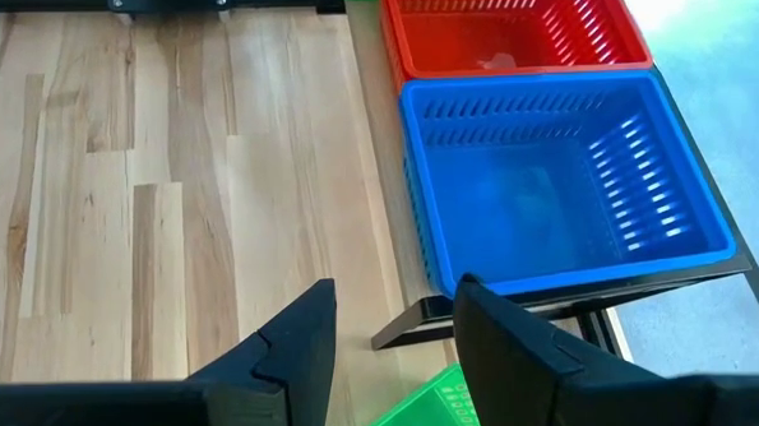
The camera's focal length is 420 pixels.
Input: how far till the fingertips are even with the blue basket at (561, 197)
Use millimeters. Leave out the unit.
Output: 201
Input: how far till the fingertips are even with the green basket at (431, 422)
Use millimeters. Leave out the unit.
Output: 178
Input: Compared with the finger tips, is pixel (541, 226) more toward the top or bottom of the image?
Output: top
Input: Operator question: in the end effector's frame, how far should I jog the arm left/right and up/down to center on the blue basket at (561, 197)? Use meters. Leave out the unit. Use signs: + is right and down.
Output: [0.139, 0.034]
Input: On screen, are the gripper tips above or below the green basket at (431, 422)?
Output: above
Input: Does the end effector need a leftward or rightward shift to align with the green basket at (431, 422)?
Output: right
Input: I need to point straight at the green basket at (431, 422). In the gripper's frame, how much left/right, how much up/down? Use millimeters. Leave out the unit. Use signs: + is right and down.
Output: [50, 231]
